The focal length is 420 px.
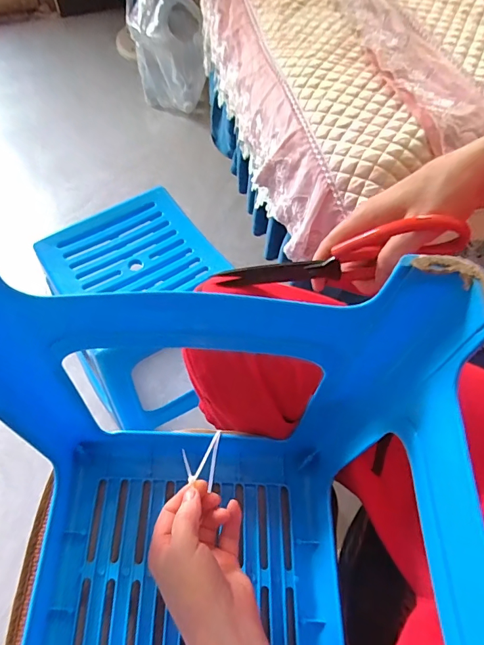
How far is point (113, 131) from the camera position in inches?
56.52

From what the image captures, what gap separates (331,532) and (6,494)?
64.5cm

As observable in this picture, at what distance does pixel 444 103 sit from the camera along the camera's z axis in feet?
2.245

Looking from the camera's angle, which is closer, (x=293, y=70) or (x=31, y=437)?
(x=31, y=437)

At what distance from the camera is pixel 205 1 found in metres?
0.972

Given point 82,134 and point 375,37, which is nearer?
point 375,37

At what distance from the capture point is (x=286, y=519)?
444 millimetres

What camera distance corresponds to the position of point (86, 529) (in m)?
0.422

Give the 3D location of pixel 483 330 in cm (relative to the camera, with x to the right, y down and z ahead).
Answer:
(12.5, 0.5, 23.1)

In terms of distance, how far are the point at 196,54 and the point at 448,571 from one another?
56.16 inches

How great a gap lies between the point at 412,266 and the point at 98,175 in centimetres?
131.6

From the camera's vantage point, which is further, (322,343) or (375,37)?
(375,37)

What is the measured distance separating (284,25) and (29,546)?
37.58 inches

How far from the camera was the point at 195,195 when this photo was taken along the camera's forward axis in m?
1.300

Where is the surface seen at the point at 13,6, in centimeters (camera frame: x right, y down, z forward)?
(-98.7, -134.8, 183.3)

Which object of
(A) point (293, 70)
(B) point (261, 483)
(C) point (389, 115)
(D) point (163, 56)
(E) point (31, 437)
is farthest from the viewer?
(D) point (163, 56)

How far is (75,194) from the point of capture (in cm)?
130.4

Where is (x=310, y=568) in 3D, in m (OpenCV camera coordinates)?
(0.071, 0.256, 0.420)

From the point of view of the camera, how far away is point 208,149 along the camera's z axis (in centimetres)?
133.4

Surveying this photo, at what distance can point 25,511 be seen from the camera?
0.735 meters

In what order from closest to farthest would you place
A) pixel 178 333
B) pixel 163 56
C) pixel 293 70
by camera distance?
pixel 178 333
pixel 293 70
pixel 163 56

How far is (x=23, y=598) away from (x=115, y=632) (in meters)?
0.113

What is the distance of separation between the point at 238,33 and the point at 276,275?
73.0 cm
